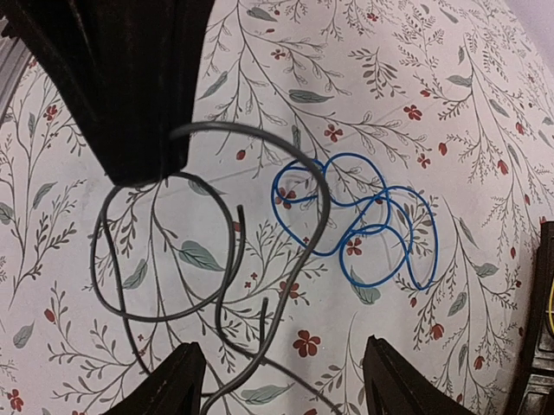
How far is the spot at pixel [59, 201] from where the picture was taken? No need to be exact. 0.17 m
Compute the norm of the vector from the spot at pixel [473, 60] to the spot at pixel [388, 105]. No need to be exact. 0.16 m
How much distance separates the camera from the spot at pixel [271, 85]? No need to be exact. 0.22 m
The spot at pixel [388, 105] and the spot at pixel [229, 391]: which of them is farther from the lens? the spot at pixel [388, 105]
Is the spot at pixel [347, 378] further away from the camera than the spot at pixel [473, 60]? nope
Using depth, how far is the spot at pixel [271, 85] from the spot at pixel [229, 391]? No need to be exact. 0.22 m
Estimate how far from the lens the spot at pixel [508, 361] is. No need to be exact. 0.17 m
